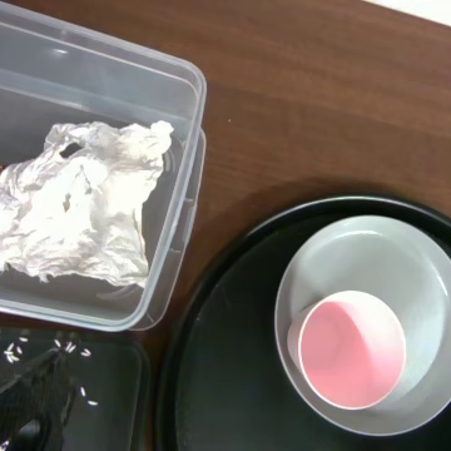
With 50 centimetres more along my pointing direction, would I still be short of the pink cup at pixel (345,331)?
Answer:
No.
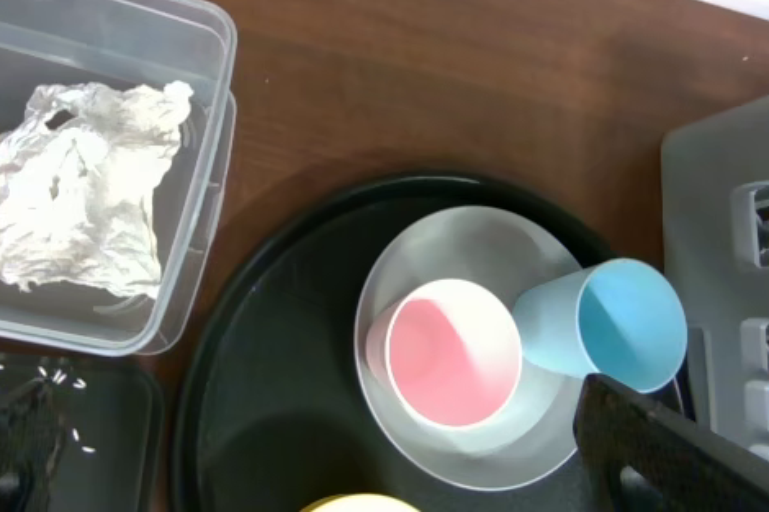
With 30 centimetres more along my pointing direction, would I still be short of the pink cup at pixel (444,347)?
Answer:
No.
